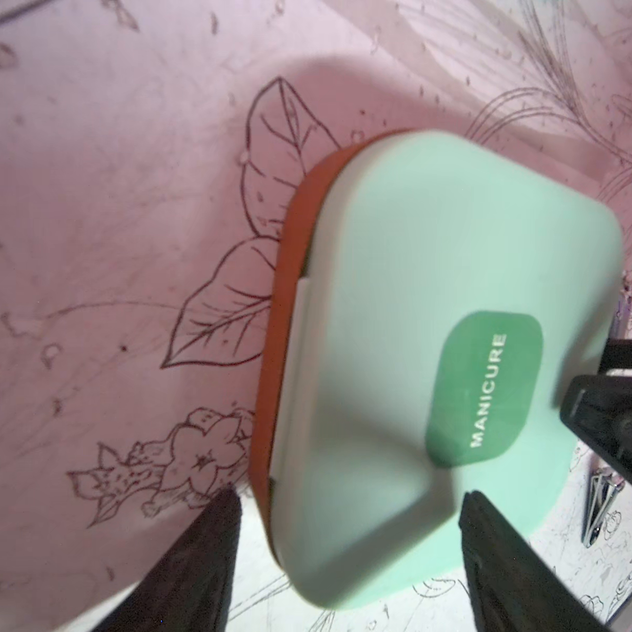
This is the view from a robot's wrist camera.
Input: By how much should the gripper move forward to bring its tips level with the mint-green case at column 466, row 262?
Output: About 1.4 cm.
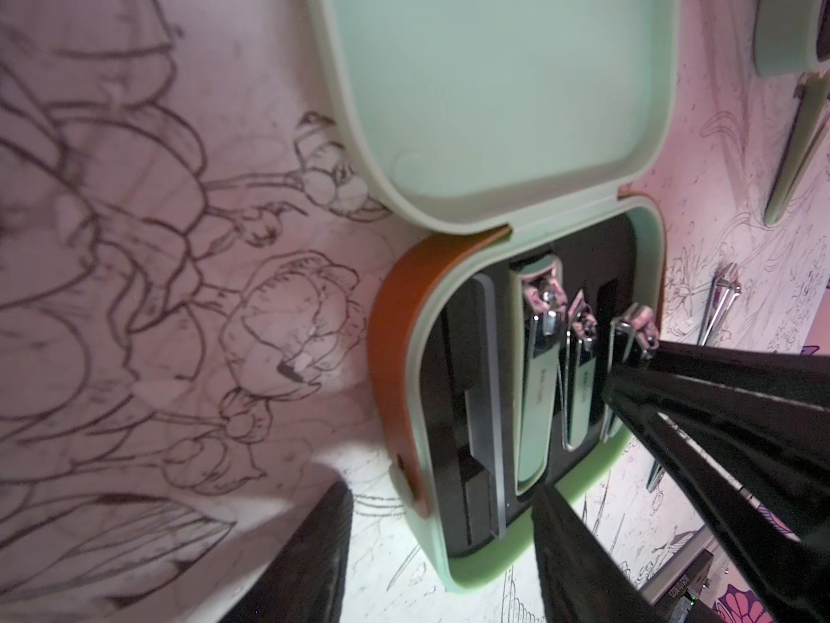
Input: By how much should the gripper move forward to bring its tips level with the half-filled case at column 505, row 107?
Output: About 2.4 cm.
